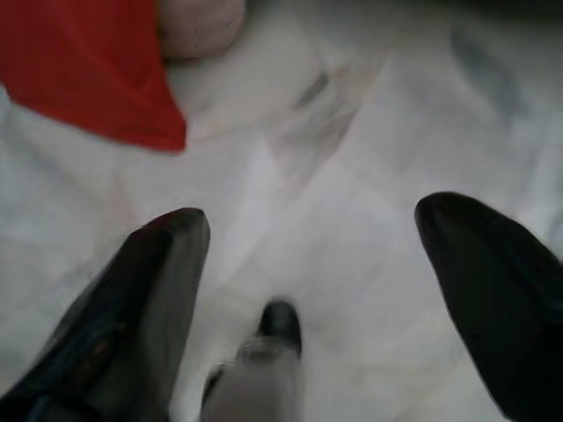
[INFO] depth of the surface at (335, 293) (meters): 0.64
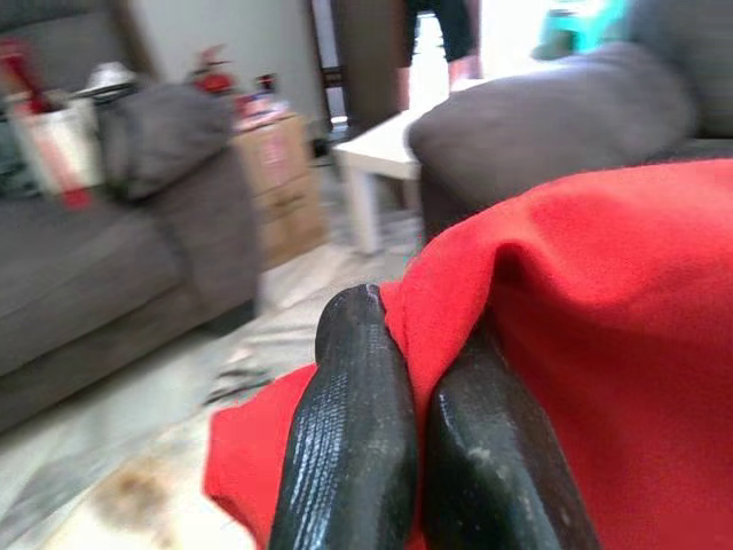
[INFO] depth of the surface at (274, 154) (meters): 1.23
